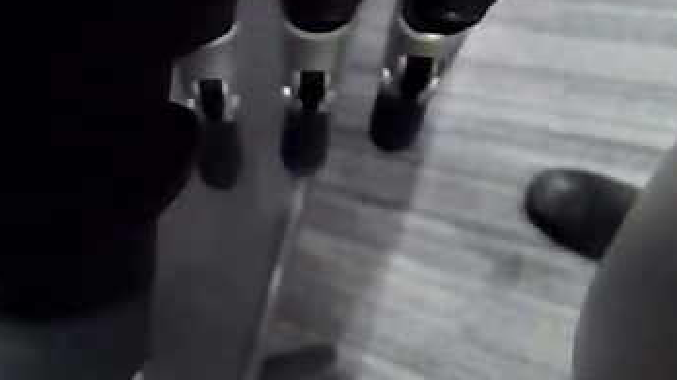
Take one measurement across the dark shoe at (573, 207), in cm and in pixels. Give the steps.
Real size: about 7.0 cm
Edge pixels: (556, 243), (591, 173)
Size in the image = sqrt((591 - 556)^2 + (243 - 173)^2) = 78 px
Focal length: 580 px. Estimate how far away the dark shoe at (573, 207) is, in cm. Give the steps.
Depth = focal length * real size / size in the image = 580 * 7.0 / 78 = 52.1 cm
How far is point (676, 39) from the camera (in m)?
0.508
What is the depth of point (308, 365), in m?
0.652
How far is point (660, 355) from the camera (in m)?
0.126
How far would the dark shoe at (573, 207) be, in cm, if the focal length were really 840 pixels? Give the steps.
Depth = focal length * real size / size in the image = 840 * 7.0 / 78 = 75.4 cm
